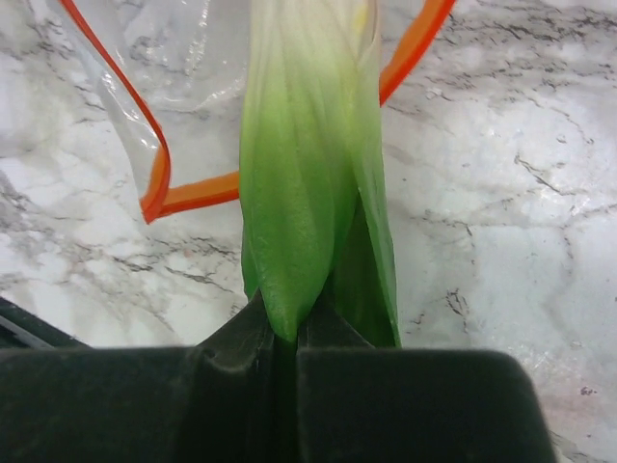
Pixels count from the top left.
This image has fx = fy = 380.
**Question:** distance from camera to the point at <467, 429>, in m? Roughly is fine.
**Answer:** I'd estimate 0.03 m.

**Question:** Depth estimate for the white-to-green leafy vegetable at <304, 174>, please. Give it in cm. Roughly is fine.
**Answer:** Its depth is about 10 cm.

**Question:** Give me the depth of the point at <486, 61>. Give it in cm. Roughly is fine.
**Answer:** Approximately 18 cm.

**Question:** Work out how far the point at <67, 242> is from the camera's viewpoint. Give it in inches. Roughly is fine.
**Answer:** About 10 in.

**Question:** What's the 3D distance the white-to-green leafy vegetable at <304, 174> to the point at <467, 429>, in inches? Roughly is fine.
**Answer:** Best guess: 3 in.

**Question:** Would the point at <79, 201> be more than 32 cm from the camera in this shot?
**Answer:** no

